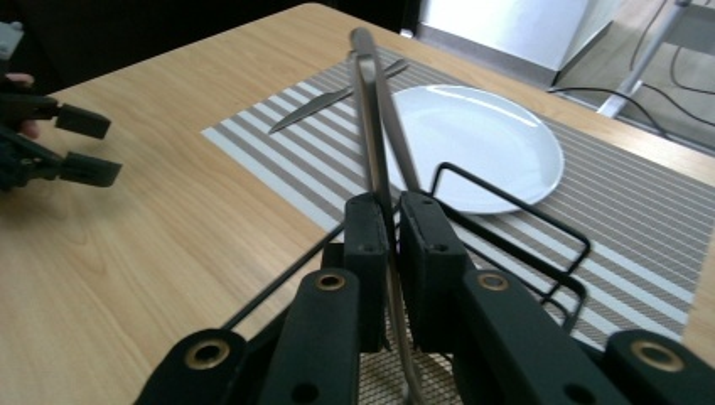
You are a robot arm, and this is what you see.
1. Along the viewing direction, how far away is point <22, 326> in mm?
253 millimeters
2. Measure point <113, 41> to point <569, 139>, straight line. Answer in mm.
1232 millimeters
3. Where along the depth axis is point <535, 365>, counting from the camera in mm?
50 millimeters
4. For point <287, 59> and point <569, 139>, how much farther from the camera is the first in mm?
109 millimeters
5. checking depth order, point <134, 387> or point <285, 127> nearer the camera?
Point <134, 387>
